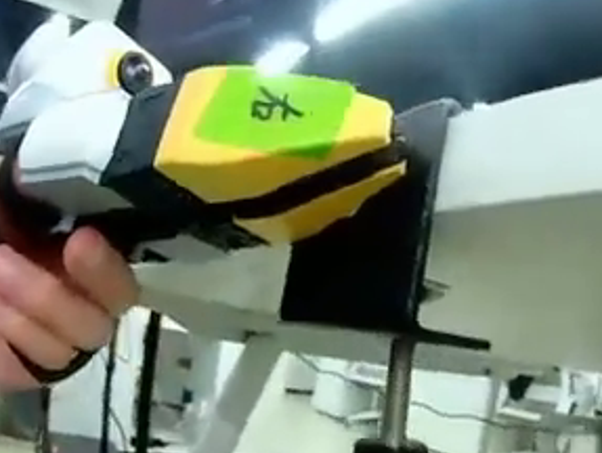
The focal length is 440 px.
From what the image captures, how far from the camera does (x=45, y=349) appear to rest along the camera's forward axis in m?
0.139

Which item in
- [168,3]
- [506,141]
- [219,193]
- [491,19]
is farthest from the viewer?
[491,19]

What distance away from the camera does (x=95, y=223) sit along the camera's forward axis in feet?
0.446

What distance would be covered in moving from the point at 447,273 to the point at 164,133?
0.302 feet

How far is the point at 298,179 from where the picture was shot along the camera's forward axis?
97 mm

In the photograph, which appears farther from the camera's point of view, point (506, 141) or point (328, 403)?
point (328, 403)

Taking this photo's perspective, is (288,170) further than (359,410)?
No

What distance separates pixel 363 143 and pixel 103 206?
0.258 feet

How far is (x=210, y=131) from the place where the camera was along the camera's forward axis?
0.095m

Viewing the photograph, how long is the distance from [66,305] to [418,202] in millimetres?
120

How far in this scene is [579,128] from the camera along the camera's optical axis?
0.068 m

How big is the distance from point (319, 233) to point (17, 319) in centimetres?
11.3

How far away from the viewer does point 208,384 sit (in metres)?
2.134

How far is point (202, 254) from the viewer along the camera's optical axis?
0.494ft

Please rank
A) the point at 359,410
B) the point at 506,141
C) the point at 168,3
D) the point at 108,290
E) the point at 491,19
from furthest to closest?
the point at 359,410 > the point at 491,19 > the point at 168,3 > the point at 108,290 > the point at 506,141

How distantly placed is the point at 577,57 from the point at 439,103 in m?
3.371

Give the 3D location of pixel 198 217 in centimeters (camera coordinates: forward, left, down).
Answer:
(12.2, 2.9, -0.3)

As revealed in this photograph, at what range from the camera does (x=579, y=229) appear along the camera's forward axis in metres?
0.078

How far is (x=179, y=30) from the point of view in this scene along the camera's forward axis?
1.052 meters

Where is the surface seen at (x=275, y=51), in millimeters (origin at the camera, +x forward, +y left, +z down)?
(910, 68, -379)

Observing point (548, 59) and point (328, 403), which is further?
point (328, 403)

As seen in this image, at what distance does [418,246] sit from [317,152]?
0.092ft

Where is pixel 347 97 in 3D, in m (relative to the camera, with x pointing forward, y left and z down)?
(0.092, -0.009, -0.028)
